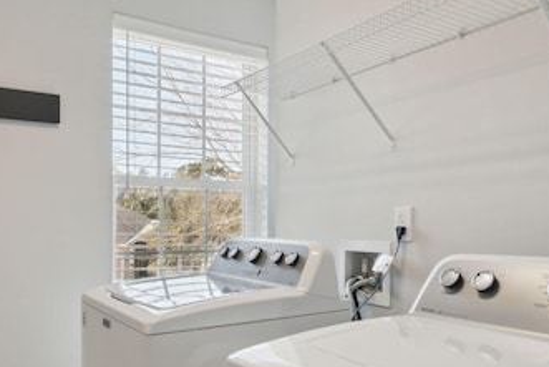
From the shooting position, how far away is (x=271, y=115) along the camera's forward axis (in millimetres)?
2501

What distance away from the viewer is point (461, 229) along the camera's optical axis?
149cm

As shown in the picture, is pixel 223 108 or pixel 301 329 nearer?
pixel 301 329

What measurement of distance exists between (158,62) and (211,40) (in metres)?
0.31

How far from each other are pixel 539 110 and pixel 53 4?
6.56 ft

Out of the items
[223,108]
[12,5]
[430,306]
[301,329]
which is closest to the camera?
[430,306]

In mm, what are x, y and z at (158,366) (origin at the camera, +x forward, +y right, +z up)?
(1168, -285, -449)

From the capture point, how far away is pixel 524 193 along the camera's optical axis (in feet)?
4.44

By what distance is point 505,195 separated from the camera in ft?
4.59

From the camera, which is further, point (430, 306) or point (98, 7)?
point (98, 7)

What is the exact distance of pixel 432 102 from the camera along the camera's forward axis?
1614 millimetres

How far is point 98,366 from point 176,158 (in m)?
1.29

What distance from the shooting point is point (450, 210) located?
1528mm

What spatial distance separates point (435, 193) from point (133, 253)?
1.47 m

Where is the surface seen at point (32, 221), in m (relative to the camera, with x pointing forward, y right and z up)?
(2.13, -1.06, -0.17)

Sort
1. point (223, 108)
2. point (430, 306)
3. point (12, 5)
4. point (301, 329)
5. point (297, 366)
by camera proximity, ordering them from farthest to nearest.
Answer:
point (223, 108)
point (12, 5)
point (301, 329)
point (430, 306)
point (297, 366)

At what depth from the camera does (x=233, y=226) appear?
272cm

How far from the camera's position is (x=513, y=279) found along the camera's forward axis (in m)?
1.06

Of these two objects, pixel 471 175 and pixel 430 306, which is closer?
pixel 430 306

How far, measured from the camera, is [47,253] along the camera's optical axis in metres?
2.15

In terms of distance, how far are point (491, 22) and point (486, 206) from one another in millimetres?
503

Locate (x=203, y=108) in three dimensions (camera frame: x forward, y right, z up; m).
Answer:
(2.68, -0.38, 0.38)

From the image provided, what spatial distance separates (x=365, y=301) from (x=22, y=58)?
1755mm
